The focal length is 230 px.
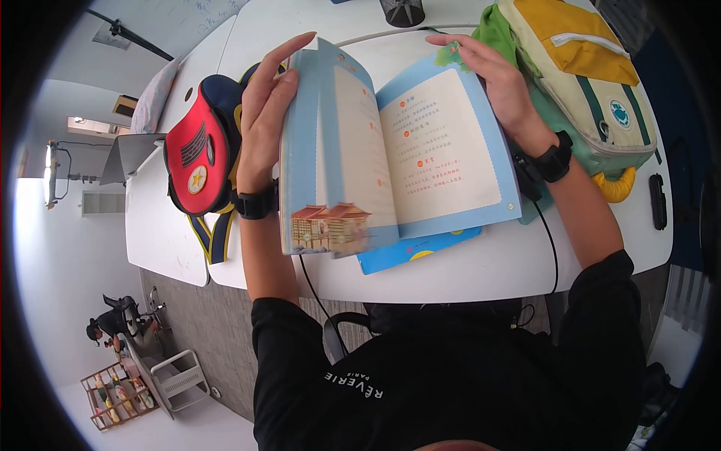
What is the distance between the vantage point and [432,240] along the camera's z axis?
0.30 metres

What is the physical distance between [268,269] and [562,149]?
0.38 meters

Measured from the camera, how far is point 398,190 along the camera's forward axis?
0.939 feet

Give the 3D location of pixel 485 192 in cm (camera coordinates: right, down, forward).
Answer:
(12.3, -3.4, 21.8)

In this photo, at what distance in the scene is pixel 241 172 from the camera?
0.703 ft

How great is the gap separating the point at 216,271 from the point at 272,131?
19.07 inches

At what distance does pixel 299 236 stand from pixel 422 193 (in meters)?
0.15

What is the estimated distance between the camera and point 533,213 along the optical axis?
266 millimetres

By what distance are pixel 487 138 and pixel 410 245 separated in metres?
0.17

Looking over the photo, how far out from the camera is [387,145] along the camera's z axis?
11.20 inches

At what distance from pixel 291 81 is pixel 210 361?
9.282 feet

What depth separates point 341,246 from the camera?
0.17 m

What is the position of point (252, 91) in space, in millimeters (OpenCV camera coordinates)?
(-105, -120, 162)

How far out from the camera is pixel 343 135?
179 millimetres

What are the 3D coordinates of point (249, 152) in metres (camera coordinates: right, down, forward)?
(-0.116, -0.070, 0.195)

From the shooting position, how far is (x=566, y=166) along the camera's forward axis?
164 millimetres

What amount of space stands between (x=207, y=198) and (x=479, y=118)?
46.8 centimetres

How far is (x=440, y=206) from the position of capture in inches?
9.96
